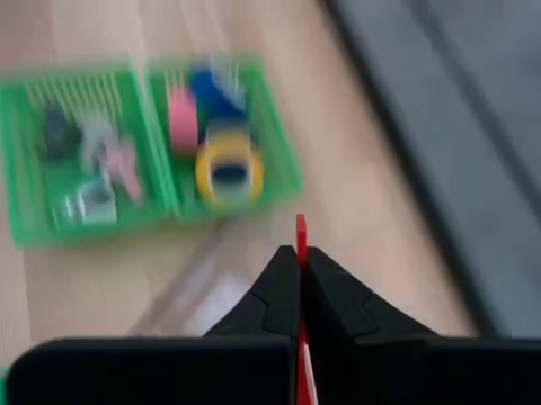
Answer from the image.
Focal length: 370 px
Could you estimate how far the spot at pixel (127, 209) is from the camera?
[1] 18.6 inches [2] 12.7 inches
[2] 12.7 inches

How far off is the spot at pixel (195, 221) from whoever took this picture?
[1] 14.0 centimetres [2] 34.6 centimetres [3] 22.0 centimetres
[2] 34.6 centimetres

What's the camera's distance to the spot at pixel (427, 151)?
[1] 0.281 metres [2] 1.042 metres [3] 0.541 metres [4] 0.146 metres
[3] 0.541 metres

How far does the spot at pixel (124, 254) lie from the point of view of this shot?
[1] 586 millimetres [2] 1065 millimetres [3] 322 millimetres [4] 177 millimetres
[3] 322 millimetres

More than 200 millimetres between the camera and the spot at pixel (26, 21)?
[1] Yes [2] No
[1] Yes

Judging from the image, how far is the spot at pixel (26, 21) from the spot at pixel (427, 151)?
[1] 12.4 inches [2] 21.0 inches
[2] 21.0 inches

